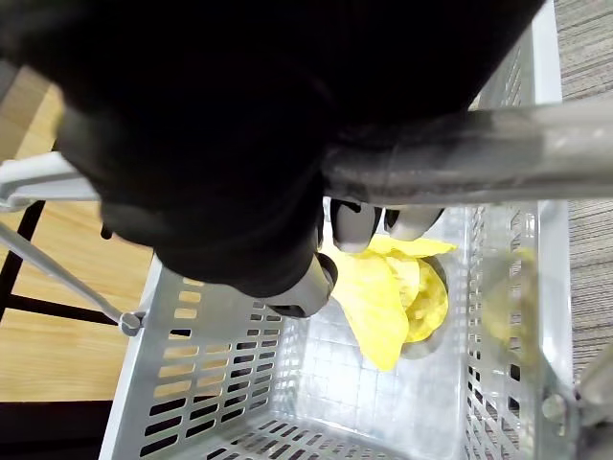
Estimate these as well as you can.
What's the depth to point <556, 437>?
Options: 642 millimeters | 96 millimeters | 341 millimeters | 181 millimeters
96 millimeters
camera to point <102, 157> distance pls
Options: 45 millimeters | 24 millimeters
45 millimeters
What's the camera depth reading for point <147, 425>?
Options: 216 millimeters | 31 millimeters | 59 millimeters | 113 millimeters
216 millimeters
